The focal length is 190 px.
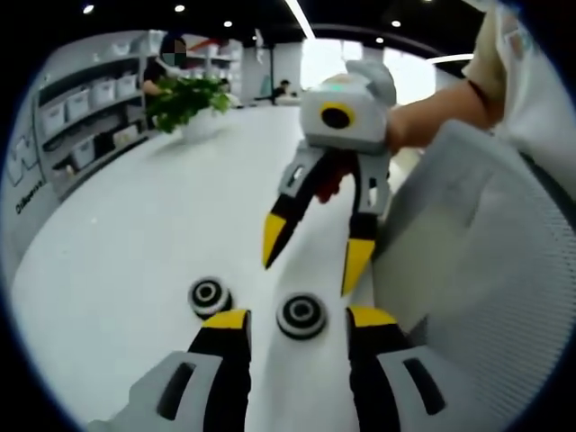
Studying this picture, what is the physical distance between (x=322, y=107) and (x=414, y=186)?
0.508 ft

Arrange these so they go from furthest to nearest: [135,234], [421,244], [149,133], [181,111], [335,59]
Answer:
[335,59], [149,133], [181,111], [135,234], [421,244]

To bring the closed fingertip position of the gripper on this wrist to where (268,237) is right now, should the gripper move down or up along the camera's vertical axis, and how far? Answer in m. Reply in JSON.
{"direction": "up", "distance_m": 0.044}

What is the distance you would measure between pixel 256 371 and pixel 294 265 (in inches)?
4.76

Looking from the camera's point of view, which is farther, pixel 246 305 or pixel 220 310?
pixel 246 305

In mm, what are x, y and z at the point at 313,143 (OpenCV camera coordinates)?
(19, -75, 174)

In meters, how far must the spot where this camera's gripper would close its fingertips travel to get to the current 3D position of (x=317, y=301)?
0.045

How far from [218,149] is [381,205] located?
534 mm

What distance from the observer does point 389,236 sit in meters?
0.236

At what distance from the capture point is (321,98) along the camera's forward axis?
4.71 inches

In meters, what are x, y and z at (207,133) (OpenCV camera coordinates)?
(-0.356, -0.359, 0.670)

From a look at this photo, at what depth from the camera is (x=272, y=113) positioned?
43.23 inches

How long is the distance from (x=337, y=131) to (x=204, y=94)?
2.108 feet

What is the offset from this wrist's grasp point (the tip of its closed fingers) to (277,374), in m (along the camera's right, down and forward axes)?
(-0.017, 0.066, 0.003)

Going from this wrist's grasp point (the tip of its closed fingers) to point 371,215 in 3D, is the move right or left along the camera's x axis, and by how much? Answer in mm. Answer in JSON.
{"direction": "right", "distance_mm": 59}

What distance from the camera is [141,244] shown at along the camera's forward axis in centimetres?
22.3

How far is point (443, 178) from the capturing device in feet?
0.534

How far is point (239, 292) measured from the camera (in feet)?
0.590

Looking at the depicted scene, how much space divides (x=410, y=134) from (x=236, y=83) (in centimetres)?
442.8

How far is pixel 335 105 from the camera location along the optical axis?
12.1 cm

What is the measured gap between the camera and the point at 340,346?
138 millimetres

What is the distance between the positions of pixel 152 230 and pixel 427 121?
0.440 metres

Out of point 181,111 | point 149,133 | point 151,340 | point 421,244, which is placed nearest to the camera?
point 151,340

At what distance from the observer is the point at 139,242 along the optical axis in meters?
0.226

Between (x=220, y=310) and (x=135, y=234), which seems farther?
(x=135, y=234)

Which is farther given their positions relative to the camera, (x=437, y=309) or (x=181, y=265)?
(x=181, y=265)

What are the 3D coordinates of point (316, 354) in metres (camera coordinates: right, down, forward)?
(0.019, 0.113, 0.133)
